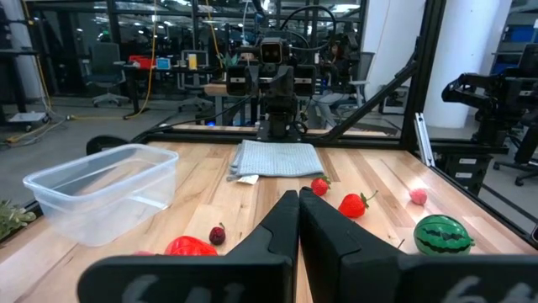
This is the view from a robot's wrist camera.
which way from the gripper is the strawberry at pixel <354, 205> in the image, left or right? right
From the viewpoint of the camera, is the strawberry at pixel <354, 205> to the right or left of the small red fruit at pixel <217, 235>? right
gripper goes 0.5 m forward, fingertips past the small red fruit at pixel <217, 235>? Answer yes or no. Yes.
